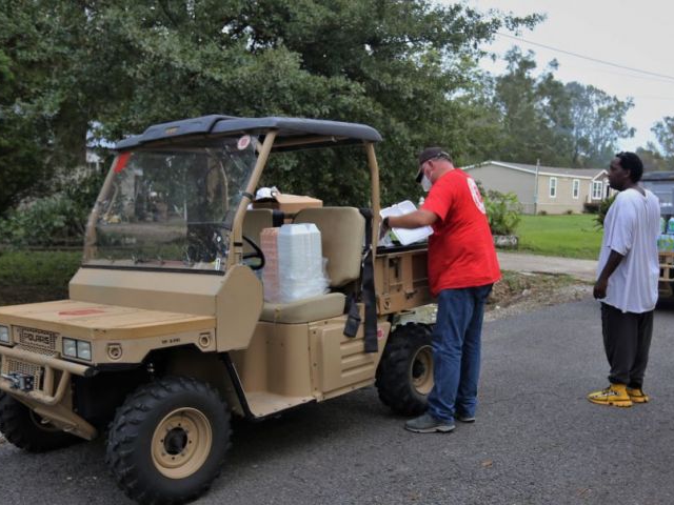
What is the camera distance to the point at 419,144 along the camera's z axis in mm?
10154

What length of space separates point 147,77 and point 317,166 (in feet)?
7.94

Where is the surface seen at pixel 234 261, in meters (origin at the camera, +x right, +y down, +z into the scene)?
(-0.59, 0.05, 3.95)

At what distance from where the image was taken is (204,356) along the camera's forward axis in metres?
4.13

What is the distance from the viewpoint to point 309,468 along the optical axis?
13.7 feet

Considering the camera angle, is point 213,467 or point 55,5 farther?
point 55,5

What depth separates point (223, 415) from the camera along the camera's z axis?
12.6 ft

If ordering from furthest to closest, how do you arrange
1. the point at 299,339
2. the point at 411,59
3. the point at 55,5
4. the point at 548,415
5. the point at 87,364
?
1. the point at 411,59
2. the point at 55,5
3. the point at 548,415
4. the point at 299,339
5. the point at 87,364

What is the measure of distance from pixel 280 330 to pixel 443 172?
1671 mm

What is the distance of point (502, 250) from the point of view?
18.9 metres

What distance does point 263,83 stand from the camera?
7.64 metres

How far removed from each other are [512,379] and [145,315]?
371 cm

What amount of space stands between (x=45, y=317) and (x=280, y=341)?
137cm

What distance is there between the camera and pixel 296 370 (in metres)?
4.30

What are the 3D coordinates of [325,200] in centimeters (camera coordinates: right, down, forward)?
(-16, -74, 970)

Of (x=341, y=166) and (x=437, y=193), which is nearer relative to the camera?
(x=437, y=193)

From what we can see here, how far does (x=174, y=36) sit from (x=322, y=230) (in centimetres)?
390

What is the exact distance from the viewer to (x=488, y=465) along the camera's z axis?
4.24m

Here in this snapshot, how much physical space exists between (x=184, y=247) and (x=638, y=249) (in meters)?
3.52

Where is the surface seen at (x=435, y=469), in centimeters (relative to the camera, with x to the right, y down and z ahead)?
(61, 134, 417)

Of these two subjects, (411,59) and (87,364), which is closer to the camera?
(87,364)

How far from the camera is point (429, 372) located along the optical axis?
17.8 feet

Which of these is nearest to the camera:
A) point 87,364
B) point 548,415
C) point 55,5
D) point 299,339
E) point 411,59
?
point 87,364
